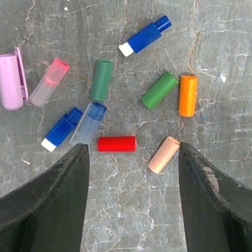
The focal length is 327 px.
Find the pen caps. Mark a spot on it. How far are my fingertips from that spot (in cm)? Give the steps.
Where the fingertips would meet: pixel (132, 150), depth ≈ 14.9 cm
Pen caps: pixel (101, 81), depth ≈ 24.5 cm
Ahead = object depth - fingertip depth = 24.5 - 14.9 = 9.6 cm
Right of the fingertips ≈ -2.5 cm
Down from the fingertips ≈ -4.0 cm
Straight-line distance = √(ahead² + right² + down²) = √(9.6² + (-2.5)² + (-4.0)²) = 10.7 cm
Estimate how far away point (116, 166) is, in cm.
27.5
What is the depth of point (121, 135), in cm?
26.7
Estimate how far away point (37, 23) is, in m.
0.242
